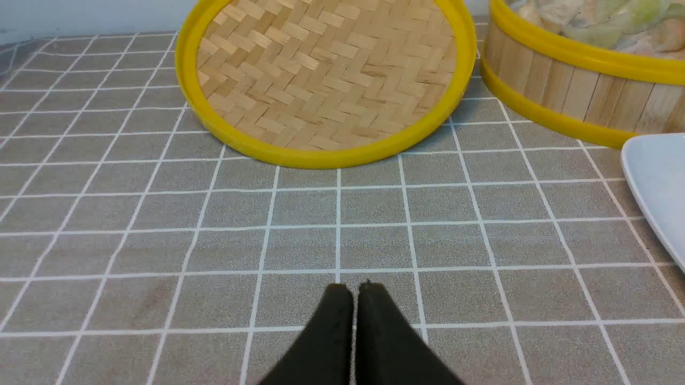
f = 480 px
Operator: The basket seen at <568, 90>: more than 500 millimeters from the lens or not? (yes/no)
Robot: No
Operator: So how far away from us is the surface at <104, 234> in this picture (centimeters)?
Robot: 32.5
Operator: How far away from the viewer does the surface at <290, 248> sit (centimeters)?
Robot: 31.0
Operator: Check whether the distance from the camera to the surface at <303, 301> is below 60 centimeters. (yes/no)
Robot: Yes
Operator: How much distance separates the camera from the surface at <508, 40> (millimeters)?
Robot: 401
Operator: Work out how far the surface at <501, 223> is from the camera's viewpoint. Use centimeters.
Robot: 32.0
